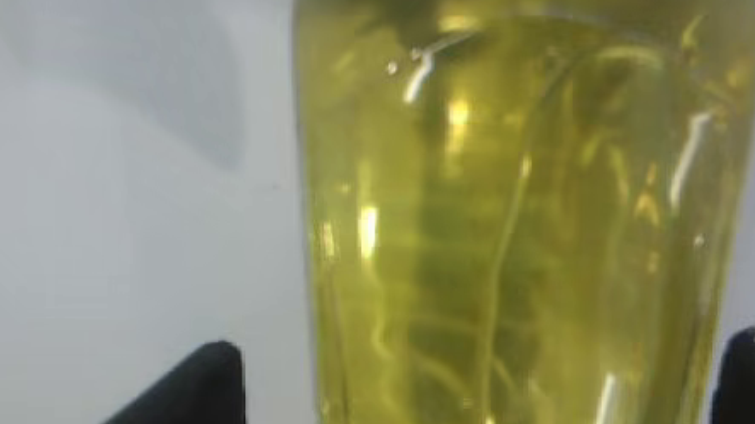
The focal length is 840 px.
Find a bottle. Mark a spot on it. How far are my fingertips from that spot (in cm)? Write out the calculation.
Where the fingertips would meet: pixel (479, 399), depth ≈ 12.0 cm
Bottle: pixel (529, 43), depth ≈ 14.6 cm
Ahead = object depth - fingertip depth = 14.6 - 12.0 = 2.6 cm
Right of the fingertips ≈ 0.9 cm
Down from the fingertips ≈ -5.5 cm
Straight-line distance = sqrt(ahead^2 + right^2 + down^2) = sqrt(2.6^2 + 0.9^2 + (-5.5)^2) = 6.1 cm
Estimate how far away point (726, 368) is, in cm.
11.3
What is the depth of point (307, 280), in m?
0.175
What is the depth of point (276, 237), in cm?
17.1
